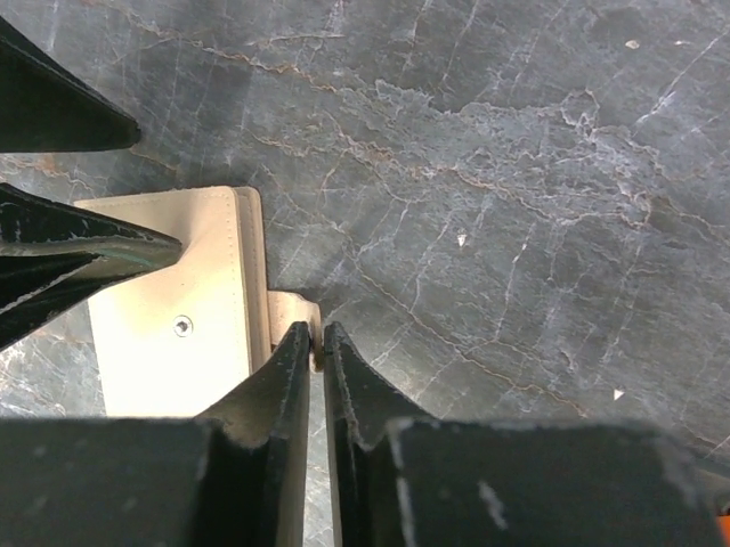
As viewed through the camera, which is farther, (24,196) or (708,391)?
(708,391)

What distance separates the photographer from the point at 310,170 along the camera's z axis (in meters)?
0.181

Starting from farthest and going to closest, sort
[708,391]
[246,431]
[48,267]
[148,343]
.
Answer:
[148,343], [708,391], [48,267], [246,431]

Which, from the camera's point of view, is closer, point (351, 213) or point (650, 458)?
point (650, 458)

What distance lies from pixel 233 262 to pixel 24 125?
0.276 ft

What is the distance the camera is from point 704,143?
0.153m

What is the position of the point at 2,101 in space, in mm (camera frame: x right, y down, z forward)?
(-114, -54, 145)

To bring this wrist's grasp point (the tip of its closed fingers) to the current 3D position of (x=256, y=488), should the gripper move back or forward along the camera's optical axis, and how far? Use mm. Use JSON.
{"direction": "back", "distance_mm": 100}

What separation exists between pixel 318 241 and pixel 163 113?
0.082m

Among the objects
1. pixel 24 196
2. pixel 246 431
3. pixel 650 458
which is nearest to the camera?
pixel 650 458

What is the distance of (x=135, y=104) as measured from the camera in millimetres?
193

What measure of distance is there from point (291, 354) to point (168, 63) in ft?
0.458

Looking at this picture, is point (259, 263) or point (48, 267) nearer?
point (48, 267)

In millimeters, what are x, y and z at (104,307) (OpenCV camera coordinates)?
(-107, 14, 192)

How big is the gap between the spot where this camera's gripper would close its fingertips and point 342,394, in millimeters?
60

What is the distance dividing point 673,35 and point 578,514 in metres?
0.164

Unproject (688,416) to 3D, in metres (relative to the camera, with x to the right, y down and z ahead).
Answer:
(0.103, 0.046, 0.166)

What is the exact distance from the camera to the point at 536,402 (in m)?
0.176

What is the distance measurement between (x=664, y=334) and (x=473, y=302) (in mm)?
59

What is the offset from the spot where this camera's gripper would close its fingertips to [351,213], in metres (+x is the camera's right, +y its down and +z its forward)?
(0.010, -0.039, 0.031)

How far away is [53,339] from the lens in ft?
0.728

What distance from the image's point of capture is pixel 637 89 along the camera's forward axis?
0.508 ft

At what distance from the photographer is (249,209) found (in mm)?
182

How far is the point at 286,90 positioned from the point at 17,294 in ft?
0.365

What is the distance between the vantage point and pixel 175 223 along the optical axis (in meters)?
0.178

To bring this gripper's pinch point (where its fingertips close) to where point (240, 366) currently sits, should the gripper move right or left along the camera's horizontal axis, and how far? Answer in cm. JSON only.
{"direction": "left", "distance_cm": 3.2}

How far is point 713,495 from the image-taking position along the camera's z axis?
0.157 m
